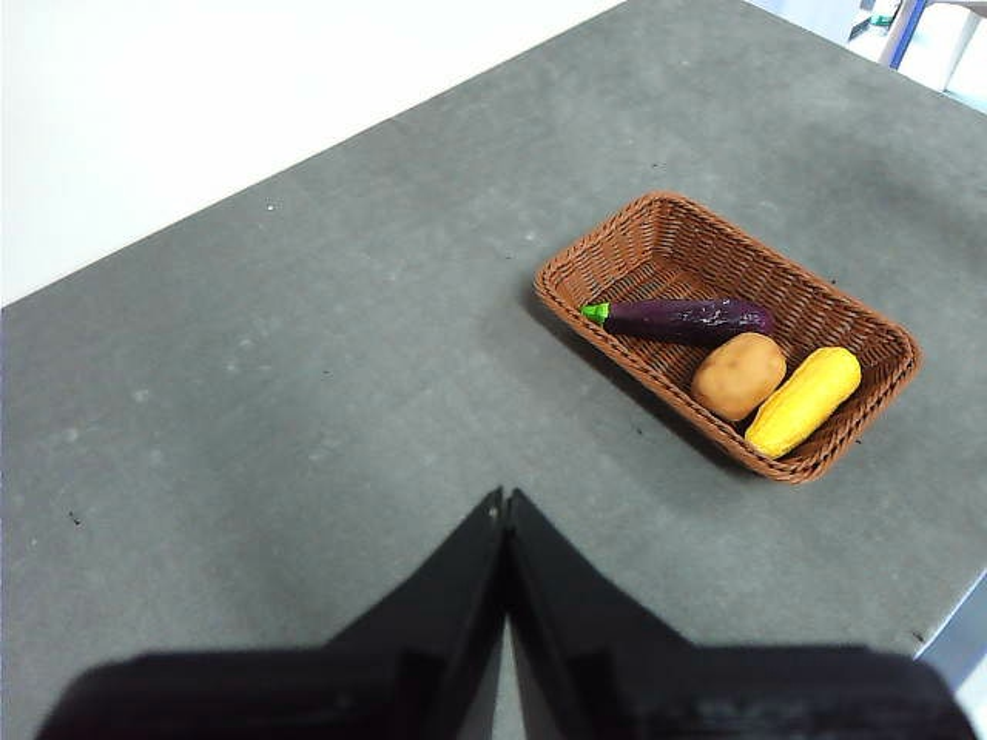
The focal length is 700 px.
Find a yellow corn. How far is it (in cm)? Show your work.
Location: (824, 381)
Edges: (785, 383), (824, 420)
Size in the image = sqrt((824 - 785)**2 + (420 - 383)**2) = 54 px
Physical size ~ 4.1 cm
Distance from the camera = focal length * physical size / size in the image = 700 * 4.1 / 54 = 53.1 cm
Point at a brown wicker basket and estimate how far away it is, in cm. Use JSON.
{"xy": [663, 247], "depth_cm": 73.2}
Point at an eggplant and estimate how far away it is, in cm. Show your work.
Location: (683, 322)
Edges: (677, 299), (678, 342)
Size in the image = sqrt((678 - 677)**2 + (342 - 299)**2) = 43 px
Physical size ~ 4.0 cm
Distance from the camera = focal length * physical size / size in the image = 700 * 4.0 / 43 = 65.1 cm
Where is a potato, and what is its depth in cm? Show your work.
Location: (742, 370)
Edges: (707, 406), (772, 341)
Size in the image = sqrt((772 - 707)**2 + (406 - 341)**2) = 92 px
Physical size ~ 7.8 cm
Distance from the camera = focal length * physical size / size in the image = 700 * 7.8 / 92 = 59.3 cm
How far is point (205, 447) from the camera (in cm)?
62.1
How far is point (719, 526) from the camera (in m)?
0.561
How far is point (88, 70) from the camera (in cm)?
64.3
